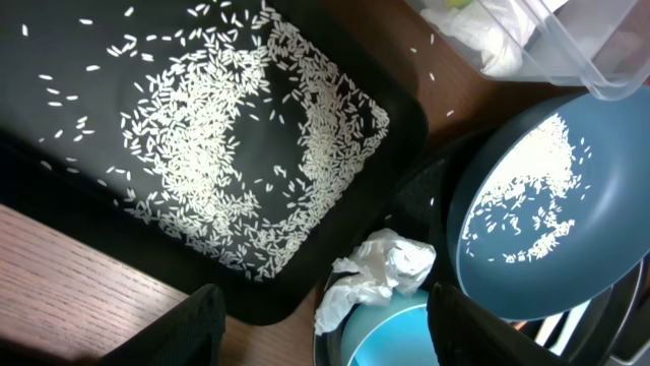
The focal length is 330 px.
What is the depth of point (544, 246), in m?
0.314
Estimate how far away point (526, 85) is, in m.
0.275
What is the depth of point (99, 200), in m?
0.212
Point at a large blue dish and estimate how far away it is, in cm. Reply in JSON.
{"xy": [526, 290], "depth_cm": 30.4}
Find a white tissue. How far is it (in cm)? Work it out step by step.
Location: (391, 260)
Edges: (325, 294), (431, 246)
Size in the image = √((431 − 325)² + (294 − 246)²) = 116 px
True size ≈ 9.0 cm
Distance from the camera = focal length × true size ÷ size in the image = 330 × 9.0 ÷ 116 = 25.6 cm
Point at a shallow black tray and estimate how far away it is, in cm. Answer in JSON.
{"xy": [62, 198], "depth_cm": 19.7}
